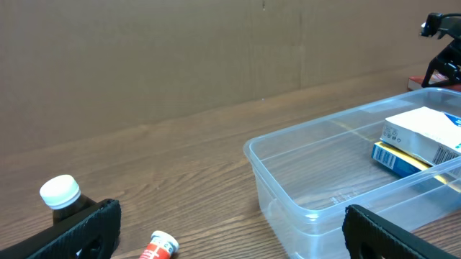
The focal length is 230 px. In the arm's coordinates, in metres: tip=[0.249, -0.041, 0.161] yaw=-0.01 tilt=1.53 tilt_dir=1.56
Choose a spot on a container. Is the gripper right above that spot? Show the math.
Container: at (319, 175)
Where the gripper would land: below the picture
Error right in the picture ≈ 0.114 m
Error up in the picture ≈ 0.208 m
Picture right, in the arm's axes = (cos(yaw), sin(yaw)) = (cos(-0.01), sin(-0.01)) = (1.000, -0.010)
Picture up, in the arm's axes = (-sin(yaw), cos(yaw)) = (0.010, 1.000)
Move = error right × picture right + error up × picture up = 0.114 × (1.000, -0.010) + 0.208 × (0.010, 1.000) = (0.116, 0.207) m
Goal = tip + move = (0.249, -0.041) + (0.116, 0.207) = (0.365, 0.166) m
Length of the move = √(0.116² + 0.207²) = 0.237 m
Lined up (within 0.02 m)? 0.237 ≥ 0.02, so no
